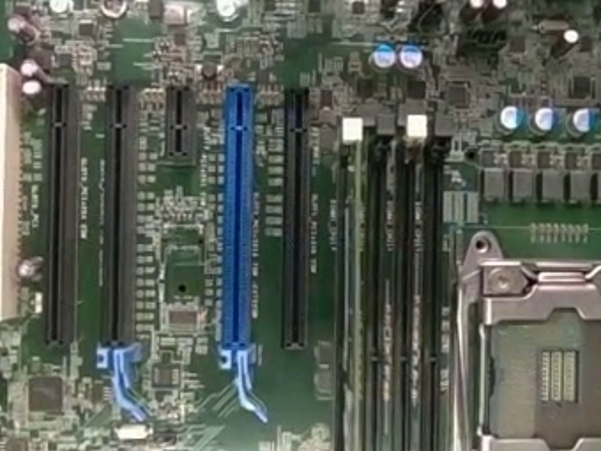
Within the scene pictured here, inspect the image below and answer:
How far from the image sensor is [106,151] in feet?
0.797

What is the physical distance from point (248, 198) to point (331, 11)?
7.5 centimetres

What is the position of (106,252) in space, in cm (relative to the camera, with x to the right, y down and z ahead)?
(-6.7, 0.9, 24.3)

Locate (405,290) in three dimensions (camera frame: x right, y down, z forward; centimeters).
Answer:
(3.8, 2.3, 24.7)

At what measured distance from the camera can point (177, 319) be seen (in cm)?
24.8

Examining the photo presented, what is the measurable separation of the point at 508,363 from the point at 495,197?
0.196 ft

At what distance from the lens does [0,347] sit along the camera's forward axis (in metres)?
0.247

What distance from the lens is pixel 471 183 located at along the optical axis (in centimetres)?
25.0

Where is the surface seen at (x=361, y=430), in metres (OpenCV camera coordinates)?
(0.022, 0.073, 0.245)

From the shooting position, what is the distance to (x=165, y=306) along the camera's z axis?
24.8cm

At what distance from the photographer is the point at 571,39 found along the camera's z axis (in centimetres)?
24.1

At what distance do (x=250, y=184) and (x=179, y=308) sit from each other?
5.1 cm

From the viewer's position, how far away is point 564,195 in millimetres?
248

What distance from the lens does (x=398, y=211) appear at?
248 millimetres

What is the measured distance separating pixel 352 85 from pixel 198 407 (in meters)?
0.127

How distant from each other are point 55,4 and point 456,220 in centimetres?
16.2

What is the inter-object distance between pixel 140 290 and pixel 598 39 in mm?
190

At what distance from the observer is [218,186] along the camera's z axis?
9.84 inches
